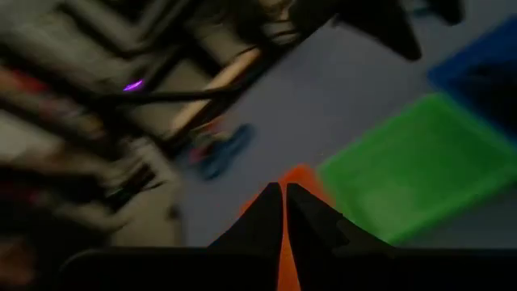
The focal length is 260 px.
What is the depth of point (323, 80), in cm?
48.6
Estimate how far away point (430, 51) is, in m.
0.378
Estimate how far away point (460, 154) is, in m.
0.284
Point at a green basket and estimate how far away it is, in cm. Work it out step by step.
Location: (431, 162)
Edges: (389, 119), (448, 215)
Apparent span = √((448 − 389)² + (215 − 119)²) = 113 px
Physical span ≈ 11.8 cm
Distance from the camera = focal length × physical span / apparent span = 260 × 11.8 / 113 = 27.2 cm
